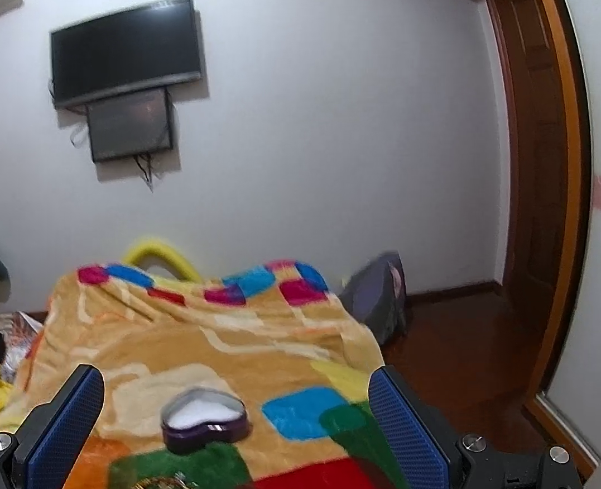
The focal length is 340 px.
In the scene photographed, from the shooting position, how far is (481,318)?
176.8 cm

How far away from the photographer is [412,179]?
175.6 cm

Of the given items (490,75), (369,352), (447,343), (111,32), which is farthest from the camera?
(490,75)

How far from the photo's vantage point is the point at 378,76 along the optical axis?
1.588m

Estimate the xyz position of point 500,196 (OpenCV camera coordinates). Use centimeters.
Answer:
(128.3, -32.1, 191.6)

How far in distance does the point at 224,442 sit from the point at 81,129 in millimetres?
1593

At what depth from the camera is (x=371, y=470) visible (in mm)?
286

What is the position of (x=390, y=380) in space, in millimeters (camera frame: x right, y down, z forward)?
(31, 43, 104)

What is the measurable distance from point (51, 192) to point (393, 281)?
1.713m

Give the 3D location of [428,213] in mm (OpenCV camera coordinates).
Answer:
(719, -181, 1826)

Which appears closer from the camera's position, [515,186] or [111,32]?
[111,32]

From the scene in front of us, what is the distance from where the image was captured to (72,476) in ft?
0.734

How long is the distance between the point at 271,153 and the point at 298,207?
0.283 meters

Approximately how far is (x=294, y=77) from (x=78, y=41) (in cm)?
104.8

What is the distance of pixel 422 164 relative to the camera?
174.8 cm

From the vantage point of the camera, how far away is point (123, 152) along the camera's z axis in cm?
135.2

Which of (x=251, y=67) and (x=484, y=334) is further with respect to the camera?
(x=484, y=334)

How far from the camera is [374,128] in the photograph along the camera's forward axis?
1.646 m

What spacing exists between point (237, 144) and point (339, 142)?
0.488 metres

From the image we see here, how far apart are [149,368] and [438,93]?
187.6 cm

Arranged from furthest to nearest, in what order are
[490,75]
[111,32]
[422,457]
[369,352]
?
[490,75] → [111,32] → [369,352] → [422,457]

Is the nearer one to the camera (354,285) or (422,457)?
(422,457)

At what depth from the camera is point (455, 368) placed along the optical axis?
1378 mm
